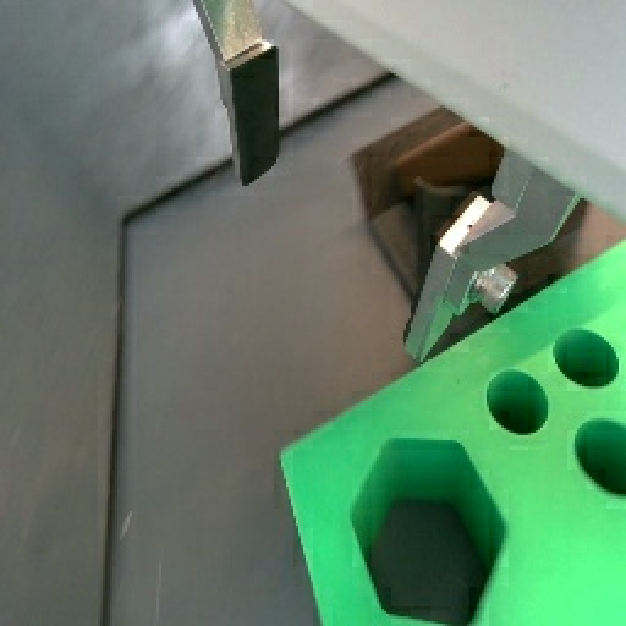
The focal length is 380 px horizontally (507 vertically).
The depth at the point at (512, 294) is 23.5 cm.
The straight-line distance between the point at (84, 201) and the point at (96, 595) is 27.0 cm.
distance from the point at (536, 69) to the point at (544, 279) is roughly 20.8 cm
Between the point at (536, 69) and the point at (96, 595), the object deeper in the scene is the point at (96, 595).
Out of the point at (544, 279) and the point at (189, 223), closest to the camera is the point at (544, 279).
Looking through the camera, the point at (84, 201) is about 35.9 cm away.
